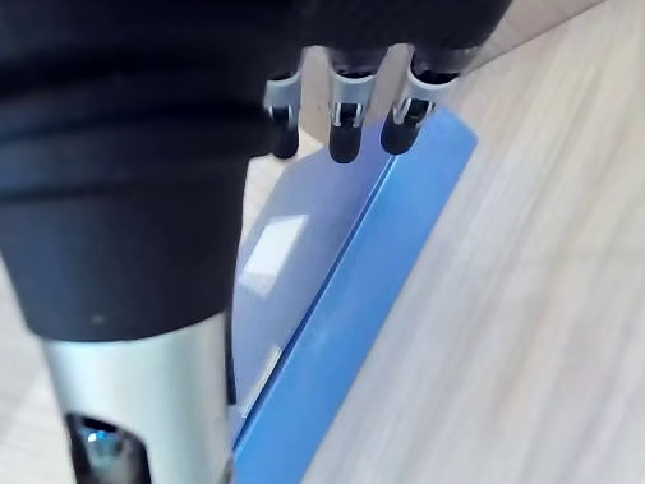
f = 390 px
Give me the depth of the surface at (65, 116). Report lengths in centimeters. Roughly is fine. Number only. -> 4
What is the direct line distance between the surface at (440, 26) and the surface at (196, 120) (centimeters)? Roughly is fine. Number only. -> 6
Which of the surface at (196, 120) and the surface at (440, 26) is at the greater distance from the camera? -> surface at (440, 26)
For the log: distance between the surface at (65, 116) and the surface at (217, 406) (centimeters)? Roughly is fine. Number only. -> 5
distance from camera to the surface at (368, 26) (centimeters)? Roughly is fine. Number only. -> 8
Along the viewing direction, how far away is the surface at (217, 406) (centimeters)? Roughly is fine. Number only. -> 6
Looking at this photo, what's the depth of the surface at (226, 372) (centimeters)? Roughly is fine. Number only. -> 7
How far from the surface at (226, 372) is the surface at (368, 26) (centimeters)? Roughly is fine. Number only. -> 7
